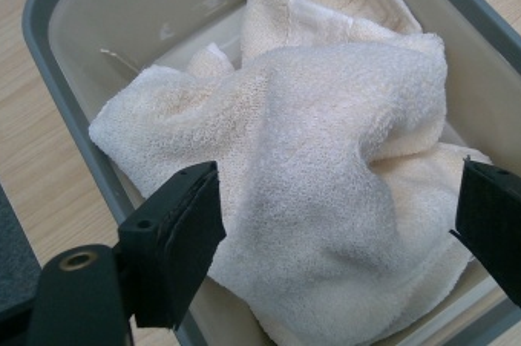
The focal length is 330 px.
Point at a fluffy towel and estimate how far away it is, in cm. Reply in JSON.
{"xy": [314, 123], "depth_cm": 11.1}
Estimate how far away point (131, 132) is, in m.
0.139
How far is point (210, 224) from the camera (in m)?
0.088
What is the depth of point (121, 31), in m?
0.222
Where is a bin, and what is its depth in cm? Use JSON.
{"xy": [104, 28], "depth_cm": 21.2}
